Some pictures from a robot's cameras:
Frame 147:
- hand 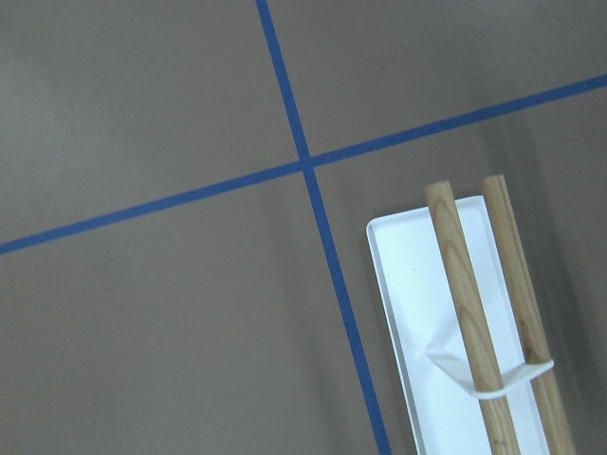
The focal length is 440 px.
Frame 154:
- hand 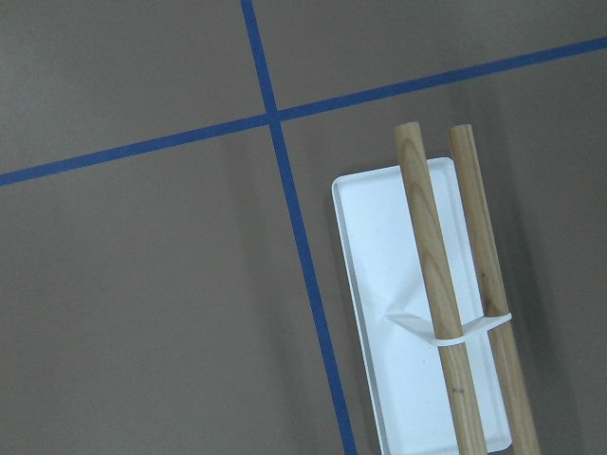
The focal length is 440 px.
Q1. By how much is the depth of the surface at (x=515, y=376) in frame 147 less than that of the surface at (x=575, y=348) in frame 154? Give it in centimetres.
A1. 11.6 centimeters.

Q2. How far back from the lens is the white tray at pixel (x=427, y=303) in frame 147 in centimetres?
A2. 37.1 centimeters.

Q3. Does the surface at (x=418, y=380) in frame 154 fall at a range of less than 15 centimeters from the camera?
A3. No.

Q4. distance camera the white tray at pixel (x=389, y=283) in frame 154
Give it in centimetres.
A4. 36.9 centimeters.

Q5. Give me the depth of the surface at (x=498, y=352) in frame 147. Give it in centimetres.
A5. 36.2 centimeters.

